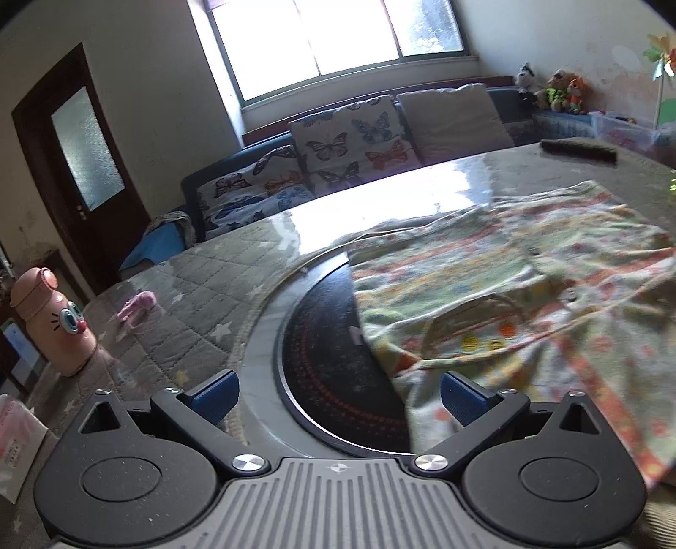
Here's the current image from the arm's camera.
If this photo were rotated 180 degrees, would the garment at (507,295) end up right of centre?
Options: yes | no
no

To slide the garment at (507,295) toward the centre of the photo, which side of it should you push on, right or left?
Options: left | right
right

